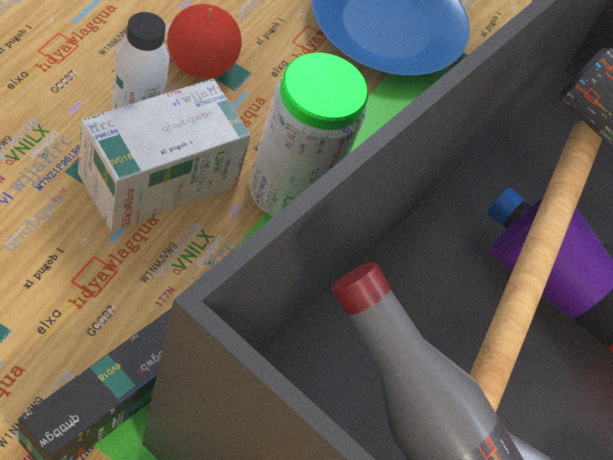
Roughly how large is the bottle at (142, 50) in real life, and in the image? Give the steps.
Physical span ≈ 7.6 cm
Opposite edges: (138, 100), (146, 12)
Apparent span = sqrt((146 - 138)^2 + (100 - 12)^2) = 88 px
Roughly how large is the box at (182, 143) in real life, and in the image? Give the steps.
Physical span ≈ 14.3 cm
Opposite edges: (82, 180), (242, 122)
Apparent span = sqrt((242 - 82)^2 + (180 - 122)^2) = 170 px
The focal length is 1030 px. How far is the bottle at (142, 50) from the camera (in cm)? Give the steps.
Distance = focal length * physical span / apparent span = 1030 * 7.6 / 88 = 89.0 cm
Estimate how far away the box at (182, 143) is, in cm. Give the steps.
Distance = focal length * physical span / apparent span = 1030 * 14.3 / 170 = 86.6 cm
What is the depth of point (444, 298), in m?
0.884
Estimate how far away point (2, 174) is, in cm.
86.3
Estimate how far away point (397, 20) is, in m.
1.055
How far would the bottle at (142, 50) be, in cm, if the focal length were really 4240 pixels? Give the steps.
Distance = focal length * physical span / apparent span = 4240 * 7.6 / 88 = 366.2 cm
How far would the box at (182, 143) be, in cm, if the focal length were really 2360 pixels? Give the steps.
Distance = focal length * physical span / apparent span = 2360 * 14.3 / 170 = 198.5 cm
